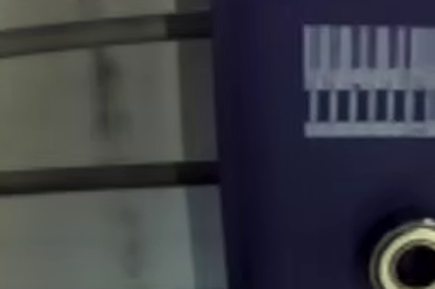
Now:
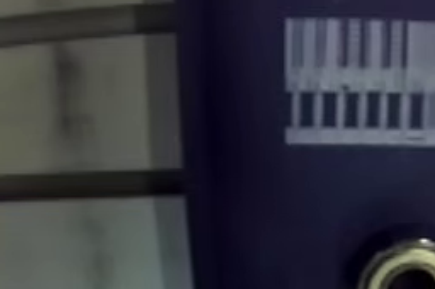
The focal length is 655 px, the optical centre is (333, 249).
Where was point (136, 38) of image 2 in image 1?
[170, 43]
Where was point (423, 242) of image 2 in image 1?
[427, 222]
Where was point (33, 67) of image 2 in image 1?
[74, 70]
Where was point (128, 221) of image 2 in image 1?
[161, 209]
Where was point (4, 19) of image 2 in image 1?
[46, 27]
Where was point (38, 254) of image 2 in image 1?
[75, 241]
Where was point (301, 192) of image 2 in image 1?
[318, 180]
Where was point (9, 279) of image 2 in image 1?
[47, 265]
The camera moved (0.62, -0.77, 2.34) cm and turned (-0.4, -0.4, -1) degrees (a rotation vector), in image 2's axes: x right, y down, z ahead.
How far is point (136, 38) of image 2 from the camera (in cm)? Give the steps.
In image 1: (170, 43)
Lens distortion: too large to triangulate
Depth ≈ 17.2 cm
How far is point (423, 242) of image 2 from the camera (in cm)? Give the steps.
In image 1: (427, 222)
Lens distortion: small
With the camera's turn undone = (427, 222) rotated by (0.4, 0.4, 1) degrees = (432, 219)
Disparity in y = 219 − 242 = -23 px
Pixels from centre = 219 − 249 = -30 px
Depth = (focal length × move down − pixels from centre × move ahead) ÷ disparity = (655 × (-0.77) − (-30) × 2.34) ÷ (-23) = (-504.35 − (-70.2)) ÷ (-23) = -434.15 ÷ (-23) = 18.9 cm
